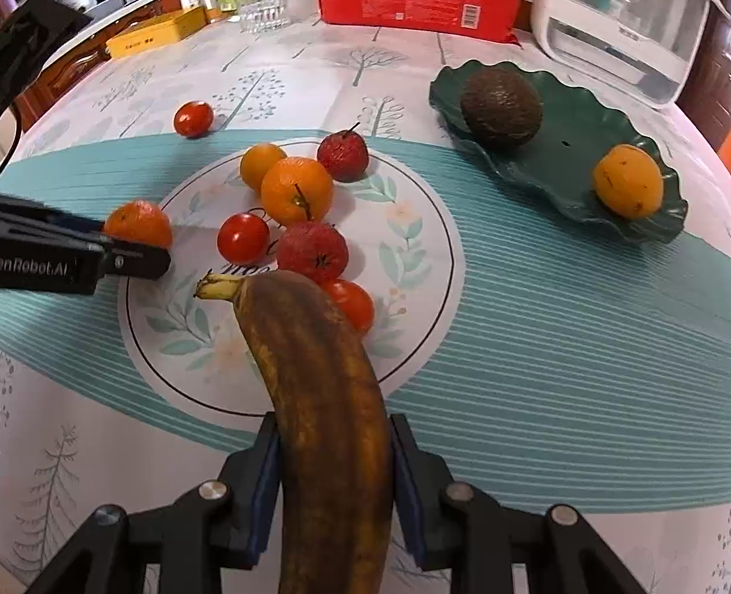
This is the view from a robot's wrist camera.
### How far is the point at (75, 103) from where the picture was taken? Give it in m. Roughly is fine.
0.36

### how far the point at (373, 279) from the point at (489, 187)
Give it in m. Roughly is fine.
0.11

### What's the depth of the point at (489, 187) in this frame? Give it in m. Roughly is fine.
0.23

### I want the one farther from the camera, the point at (157, 178) or the point at (283, 421).
point at (157, 178)

